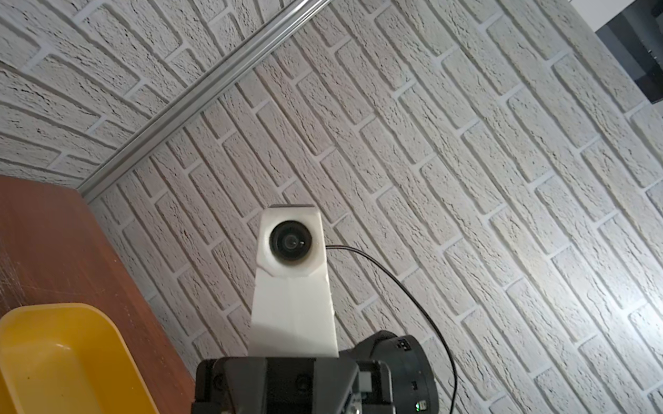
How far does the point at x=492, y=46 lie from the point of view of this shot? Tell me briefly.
The z-distance from the camera to the point at x=492, y=46 is 72.0 cm.
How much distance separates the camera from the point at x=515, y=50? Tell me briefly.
The estimated depth of the point at x=515, y=50 from the camera is 71.8 cm.
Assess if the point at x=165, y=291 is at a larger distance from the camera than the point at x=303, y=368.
yep
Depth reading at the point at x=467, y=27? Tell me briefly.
From where the picture was taken, the point at x=467, y=27 is about 72.4 cm away.
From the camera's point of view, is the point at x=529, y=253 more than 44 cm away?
yep
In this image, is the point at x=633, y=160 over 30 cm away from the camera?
yep
